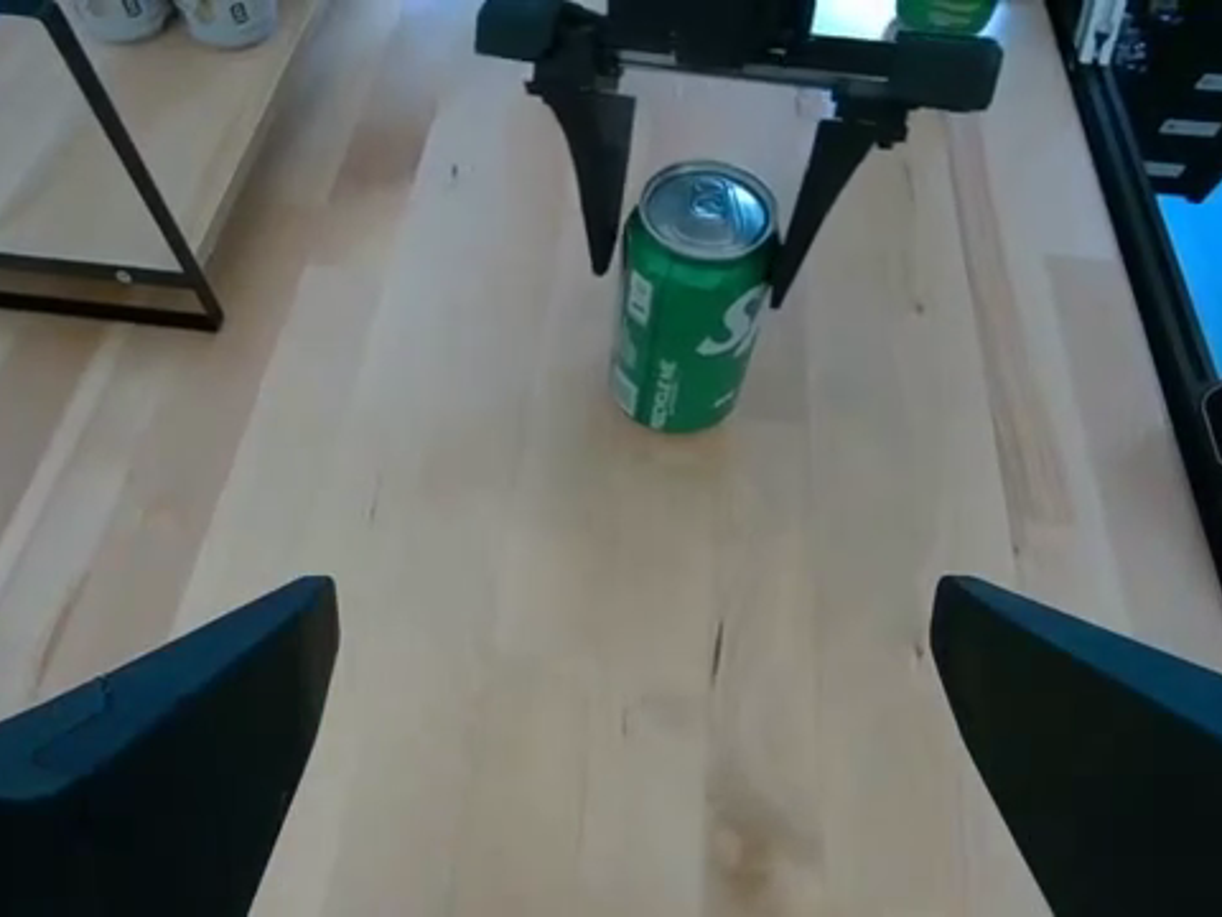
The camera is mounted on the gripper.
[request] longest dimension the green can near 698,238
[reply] 12.4 centimetres end to end.
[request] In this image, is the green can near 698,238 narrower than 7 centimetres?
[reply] yes
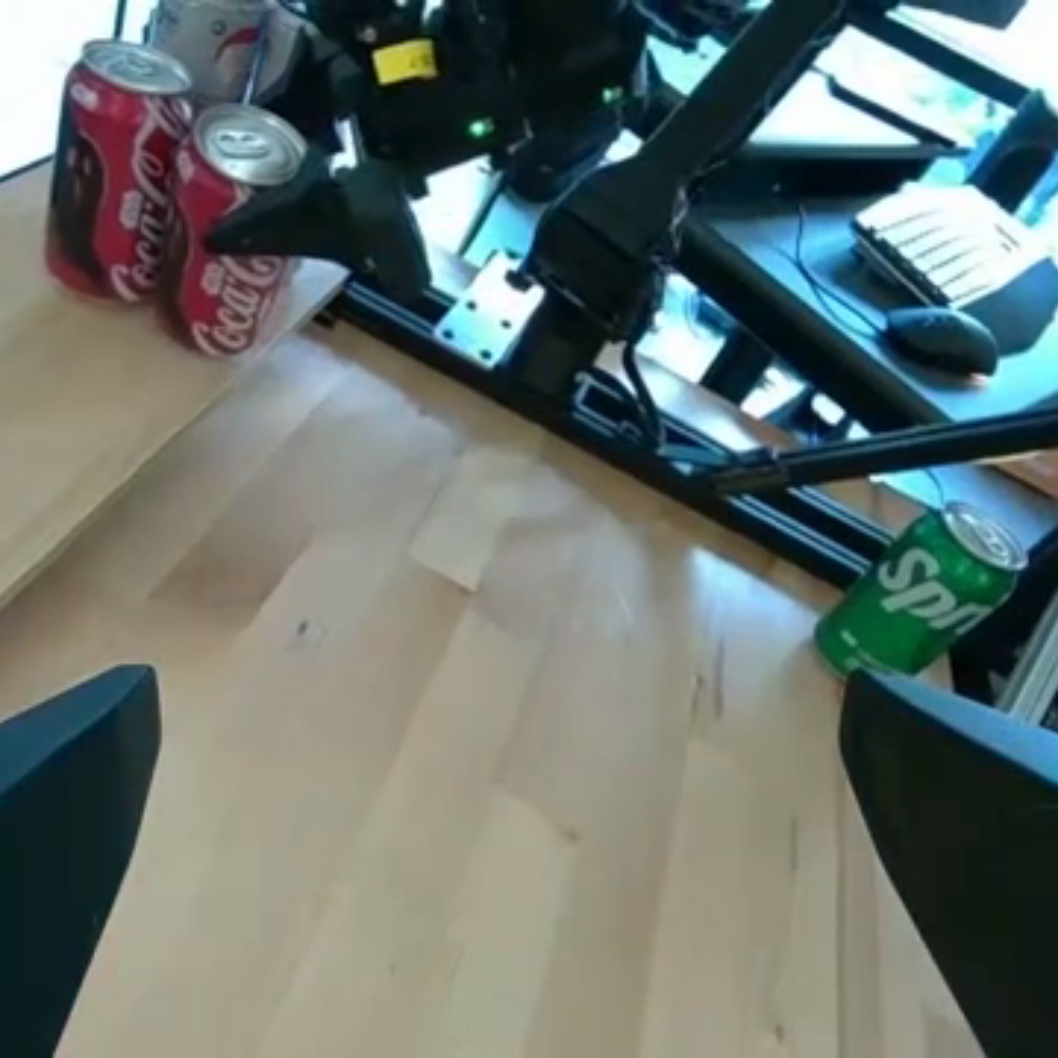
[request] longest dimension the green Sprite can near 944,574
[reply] 12.4 centimetres end to end.
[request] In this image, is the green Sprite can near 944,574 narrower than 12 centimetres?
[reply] yes
